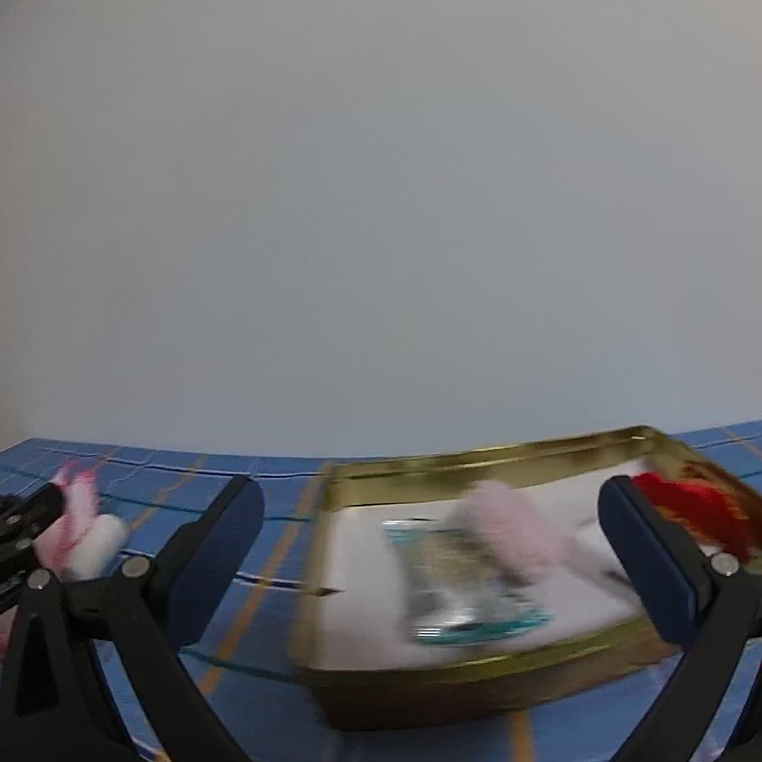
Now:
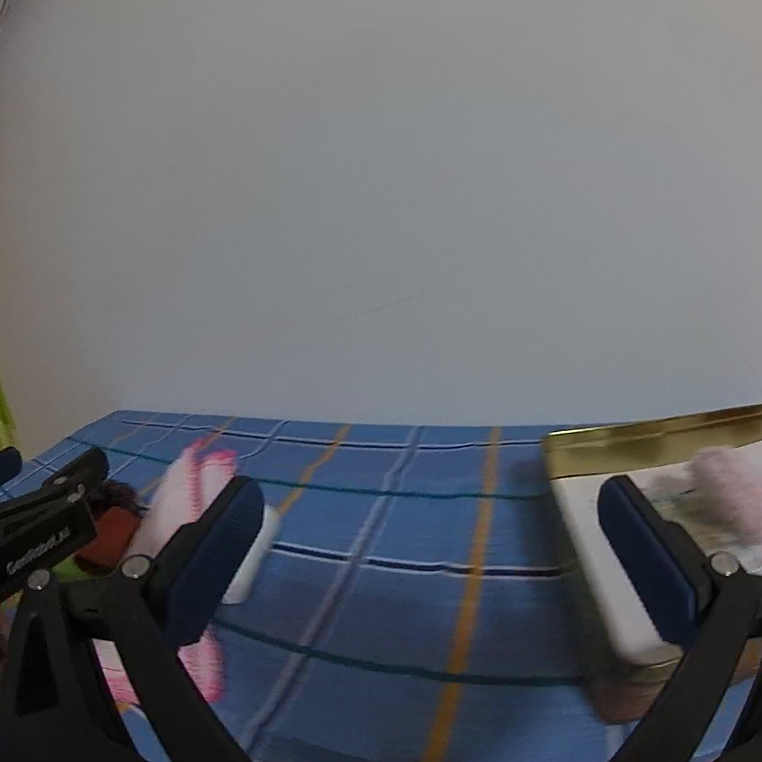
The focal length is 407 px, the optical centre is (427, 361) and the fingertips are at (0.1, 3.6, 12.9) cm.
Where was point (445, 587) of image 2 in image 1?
[234, 593]
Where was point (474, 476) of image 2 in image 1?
[291, 502]
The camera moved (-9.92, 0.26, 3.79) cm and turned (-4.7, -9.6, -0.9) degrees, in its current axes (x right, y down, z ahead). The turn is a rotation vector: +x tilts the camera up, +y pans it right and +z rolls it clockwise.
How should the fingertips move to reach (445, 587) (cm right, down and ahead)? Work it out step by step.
Same point in image 1: (234, 593)
Lens distortion: too large to triangulate
Depth ≈ 20.5 cm
Right of the camera ≈ 1.0 cm
Down from the camera ≈ 12.8 cm
From the fingertips = (right, down, depth) − fingertips = (1.0, 12.8, 20.5) − (0.1, 3.6, 12.9) = (0.9, 9.2, 7.6) cm
Would closing now pinch that exact spot? no
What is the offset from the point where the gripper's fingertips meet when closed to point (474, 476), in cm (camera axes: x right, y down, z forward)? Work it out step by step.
Same point in image 1: (291, 502)
Lens distortion: too large to triangulate
Depth ≈ 31.1 cm
Right of the camera ≈ 3.7 cm
Down from the camera ≈ 9.1 cm
From the fingertips = (right, down, depth) − fingertips = (3.7, 9.1, 31.1) − (0.1, 3.6, 12.9) = (3.6, 5.5, 18.2) cm
Would closing now pinch that exact spot? no
